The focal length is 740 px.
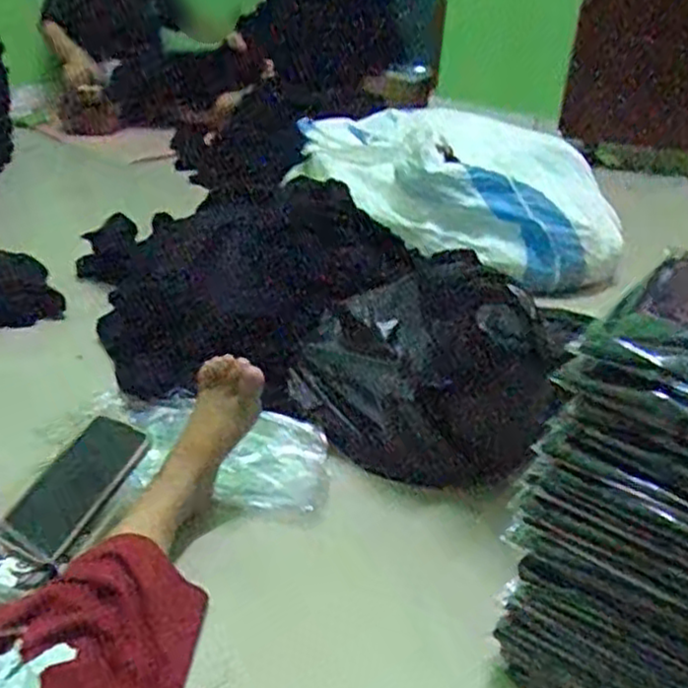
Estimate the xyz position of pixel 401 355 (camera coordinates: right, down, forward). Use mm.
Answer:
(72, 14, 915)

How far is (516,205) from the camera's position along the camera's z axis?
1355 millimetres

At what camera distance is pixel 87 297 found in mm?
1284

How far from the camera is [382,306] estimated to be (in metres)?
0.918

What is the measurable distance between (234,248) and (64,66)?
1.330 metres

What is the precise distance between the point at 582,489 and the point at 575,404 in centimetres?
6.5

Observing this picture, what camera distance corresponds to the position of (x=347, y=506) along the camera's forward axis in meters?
0.848

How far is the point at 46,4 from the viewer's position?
197.3 centimetres

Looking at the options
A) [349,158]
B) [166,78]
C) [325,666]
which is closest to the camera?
[325,666]

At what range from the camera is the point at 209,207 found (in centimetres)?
120.7

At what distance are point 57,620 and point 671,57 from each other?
216.3 cm

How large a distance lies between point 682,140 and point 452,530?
1.876 metres

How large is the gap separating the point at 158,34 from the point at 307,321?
70.86 inches

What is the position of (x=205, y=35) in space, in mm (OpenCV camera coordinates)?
(-492, -1095, 2617)

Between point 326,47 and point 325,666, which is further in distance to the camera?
point 326,47

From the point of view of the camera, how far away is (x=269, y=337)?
3.315ft

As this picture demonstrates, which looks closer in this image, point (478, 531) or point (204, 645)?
point (204, 645)

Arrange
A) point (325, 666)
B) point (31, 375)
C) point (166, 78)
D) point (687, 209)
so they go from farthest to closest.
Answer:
point (166, 78)
point (687, 209)
point (31, 375)
point (325, 666)

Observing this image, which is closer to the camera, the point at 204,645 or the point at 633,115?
the point at 204,645

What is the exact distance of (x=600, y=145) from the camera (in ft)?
7.321

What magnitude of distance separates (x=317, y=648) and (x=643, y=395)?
0.398 meters

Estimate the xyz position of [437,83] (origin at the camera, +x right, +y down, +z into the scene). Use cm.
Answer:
(33.0, -92.4, 261.1)

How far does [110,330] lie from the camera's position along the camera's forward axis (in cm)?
118.8
